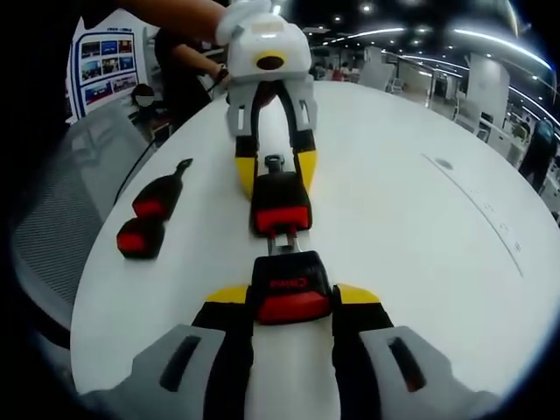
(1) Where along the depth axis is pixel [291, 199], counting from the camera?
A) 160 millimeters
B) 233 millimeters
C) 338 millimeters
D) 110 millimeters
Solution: A
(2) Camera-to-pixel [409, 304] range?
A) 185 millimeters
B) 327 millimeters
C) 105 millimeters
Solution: C
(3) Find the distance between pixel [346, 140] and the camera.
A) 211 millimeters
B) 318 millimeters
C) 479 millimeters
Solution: B
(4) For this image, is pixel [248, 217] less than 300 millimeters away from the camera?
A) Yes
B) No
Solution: A
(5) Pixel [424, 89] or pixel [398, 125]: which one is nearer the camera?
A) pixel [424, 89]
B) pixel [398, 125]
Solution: B
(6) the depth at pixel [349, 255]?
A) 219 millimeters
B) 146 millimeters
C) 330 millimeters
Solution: B
